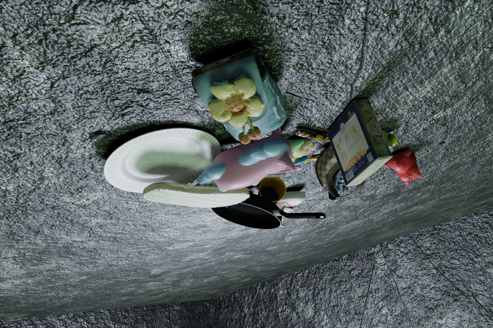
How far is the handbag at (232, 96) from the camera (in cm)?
69.4
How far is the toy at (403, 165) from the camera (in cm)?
126.7
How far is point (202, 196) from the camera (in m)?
0.971
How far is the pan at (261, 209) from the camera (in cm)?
115.5
